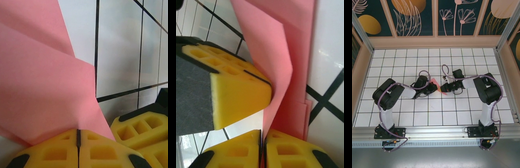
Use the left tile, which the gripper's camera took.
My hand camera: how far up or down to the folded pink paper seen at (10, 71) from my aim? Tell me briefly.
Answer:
That's 4.7 cm up, gripper frame.
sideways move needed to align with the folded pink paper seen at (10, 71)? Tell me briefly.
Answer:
2.8 cm to the left, more or less.
